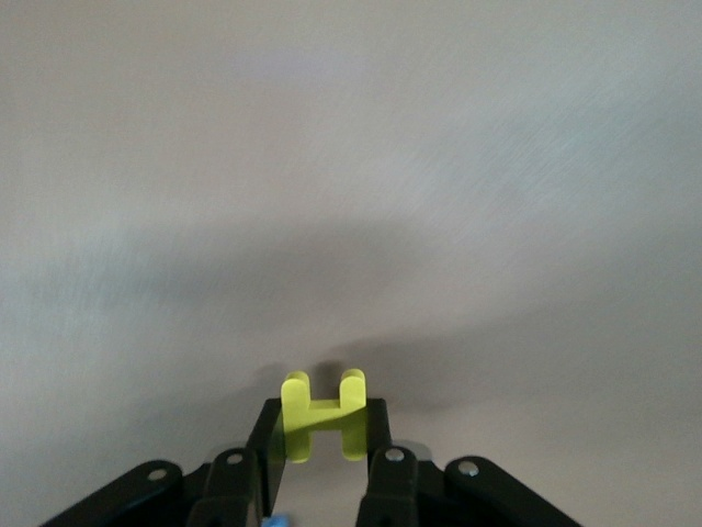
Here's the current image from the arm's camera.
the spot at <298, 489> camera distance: 18.6 cm
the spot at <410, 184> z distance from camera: 17.2 cm
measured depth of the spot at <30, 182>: 17.4 cm
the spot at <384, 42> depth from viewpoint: 16.7 cm
